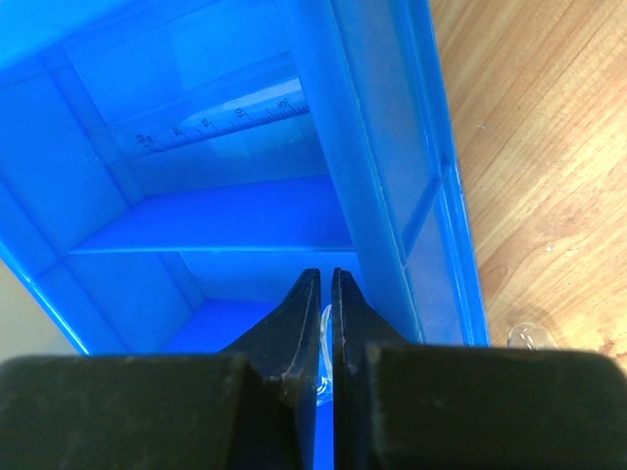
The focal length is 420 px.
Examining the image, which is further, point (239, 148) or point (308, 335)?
point (239, 148)

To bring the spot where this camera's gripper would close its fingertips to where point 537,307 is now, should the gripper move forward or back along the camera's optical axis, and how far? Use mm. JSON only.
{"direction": "forward", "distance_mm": 38}

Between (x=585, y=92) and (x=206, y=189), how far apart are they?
17.6 cm

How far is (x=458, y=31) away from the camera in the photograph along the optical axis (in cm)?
13.9

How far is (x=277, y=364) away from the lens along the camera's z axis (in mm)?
71

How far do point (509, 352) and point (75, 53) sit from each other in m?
0.245

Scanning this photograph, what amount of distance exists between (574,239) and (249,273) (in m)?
0.174

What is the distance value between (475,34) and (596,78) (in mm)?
40

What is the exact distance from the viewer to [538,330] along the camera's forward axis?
0.194m

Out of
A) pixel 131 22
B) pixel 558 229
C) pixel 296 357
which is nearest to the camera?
pixel 296 357

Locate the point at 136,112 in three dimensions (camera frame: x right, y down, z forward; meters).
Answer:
(-0.091, -0.063, 0.218)

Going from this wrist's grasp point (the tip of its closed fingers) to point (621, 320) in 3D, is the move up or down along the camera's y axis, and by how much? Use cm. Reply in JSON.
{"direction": "down", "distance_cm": 1.9}

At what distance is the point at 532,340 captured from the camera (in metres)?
0.198

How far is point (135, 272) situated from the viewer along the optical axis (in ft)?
0.816

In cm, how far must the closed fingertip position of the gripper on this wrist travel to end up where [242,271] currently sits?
11.9

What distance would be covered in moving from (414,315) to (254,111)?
0.341 feet

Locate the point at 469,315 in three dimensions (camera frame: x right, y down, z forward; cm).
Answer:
(6.9, 3.6, 18.3)

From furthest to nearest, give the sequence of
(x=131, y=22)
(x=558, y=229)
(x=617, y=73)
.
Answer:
(x=131, y=22) > (x=558, y=229) > (x=617, y=73)

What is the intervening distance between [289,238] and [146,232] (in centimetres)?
8.9

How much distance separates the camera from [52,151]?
0.691 feet

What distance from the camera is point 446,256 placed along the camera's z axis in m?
0.164

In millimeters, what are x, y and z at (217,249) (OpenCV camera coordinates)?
(-37, 5, 162)

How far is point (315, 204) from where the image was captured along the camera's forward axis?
0.166m

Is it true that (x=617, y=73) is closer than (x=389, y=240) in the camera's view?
No

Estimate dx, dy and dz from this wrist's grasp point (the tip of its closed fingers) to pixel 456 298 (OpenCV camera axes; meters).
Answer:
(0.062, 0.009, 0.026)

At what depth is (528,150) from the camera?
15.0cm
